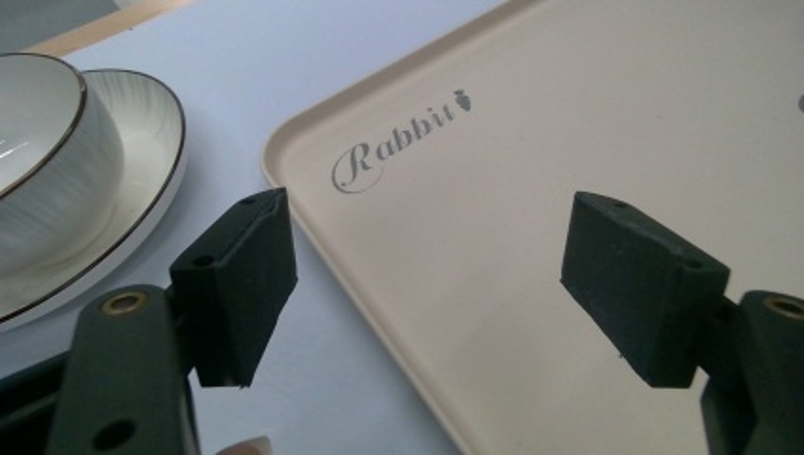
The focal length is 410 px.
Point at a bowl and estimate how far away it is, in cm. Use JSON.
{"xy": [40, 165], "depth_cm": 15.5}
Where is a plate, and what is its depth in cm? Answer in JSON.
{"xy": [141, 101], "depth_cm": 25.5}
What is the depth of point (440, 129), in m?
0.24
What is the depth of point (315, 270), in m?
0.20
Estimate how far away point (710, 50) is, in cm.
25.3
